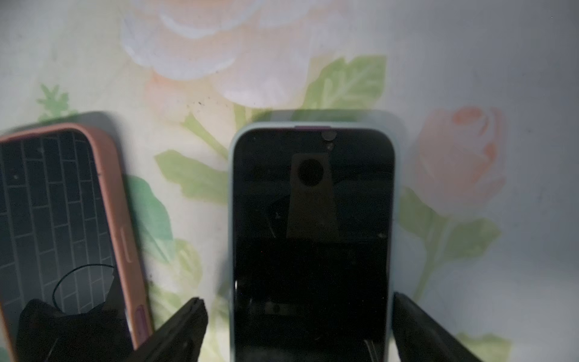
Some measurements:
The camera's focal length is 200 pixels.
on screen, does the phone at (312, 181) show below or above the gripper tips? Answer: above
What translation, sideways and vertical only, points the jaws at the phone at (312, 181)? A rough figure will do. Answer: right: 1 centimeter and up: 5 centimeters
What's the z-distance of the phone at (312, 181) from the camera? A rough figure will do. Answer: about 9 centimeters
